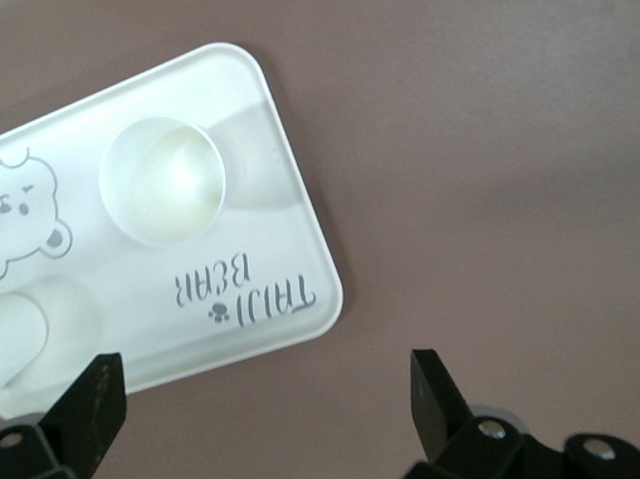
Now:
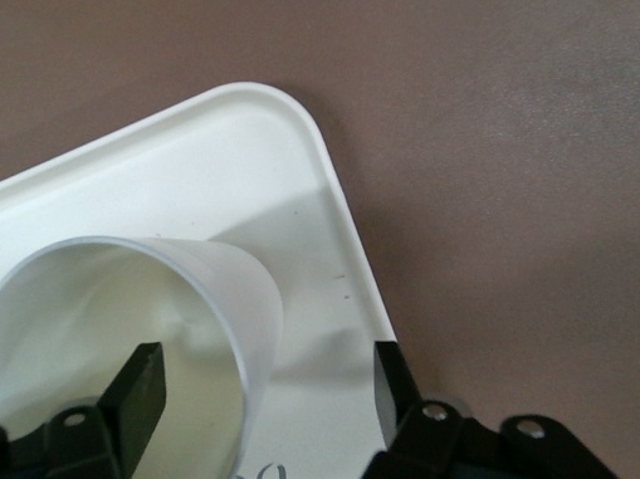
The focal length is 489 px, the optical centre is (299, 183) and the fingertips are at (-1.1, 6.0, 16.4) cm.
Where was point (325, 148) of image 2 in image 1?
[264, 80]
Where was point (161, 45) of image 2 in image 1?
[170, 20]
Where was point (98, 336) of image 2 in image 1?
[144, 185]
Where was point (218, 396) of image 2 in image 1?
[209, 214]
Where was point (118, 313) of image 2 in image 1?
[155, 169]
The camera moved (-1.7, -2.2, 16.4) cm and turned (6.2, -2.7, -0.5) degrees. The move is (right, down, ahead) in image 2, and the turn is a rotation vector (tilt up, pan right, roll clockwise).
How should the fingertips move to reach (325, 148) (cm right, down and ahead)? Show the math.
Match in image 1: (264, 80)
Lens distortion: small
Without the rotation = (264, 80) rotated by (-6.2, 2.7, 0.5) degrees = (288, 134)
Parallax in x = 288 - 325 = -37 px
Pixels from centre = 288 - 299 = -11 px
Depth = (focal length * move right - pixels from centre * move ahead) / parallax = (489 * (-1.7) - (-11) * 16.4) / (-37) = (-831.3 - (-180.4)) / (-37) = -650.9 / (-37) = 17.6 cm
Right of the camera = (x - centre x) * depth / focal length = (325 - 299) * 17.6 / 489 = 0.9 cm
Down from the camera = (y - centre y) * depth / focal length = (148 - 183) * 17.6 / 489 = -1.3 cm
Offset = (right, down, depth) - fingertips = (0.9, -1.3, 17.6) - (-1.1, 6.0, 16.4) = (2.0, -7.3, 1.2) cm
Between the fingers? no
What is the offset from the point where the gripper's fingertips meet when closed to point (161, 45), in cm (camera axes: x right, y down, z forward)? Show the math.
Match in image 1: (170, 20)
Lens distortion: small
Without the rotation = (170, 20) rotated by (-6.2, 2.7, 0.5) degrees = (199, 77)
Parallax in x = 199 - 161 = 38 px
Pixels from centre = 199 - 299 = -100 px
Depth = (focal length * move right - pixels from centre * move ahead) / parallax = (489 * (-1.7) - (-100) * 16.4) / 38 = (-831.3 - (-1640)) / 38 = 808.7 / 38 = 21.3 cm
Right of the camera = (x - centre x) * depth / focal length = (161 - 299) * 21.3 / 489 = -6.0 cm
Down from the camera = (y - centre y) * depth / focal length = (45 - 183) * 21.3 / 489 = -6.0 cm
Offset = (right, down, depth) - fingertips = (-6.0, -6.0, 21.3) - (-1.1, 6.0, 16.4) = (-4.9, -12.0, 4.9) cm
Between the fingers? no
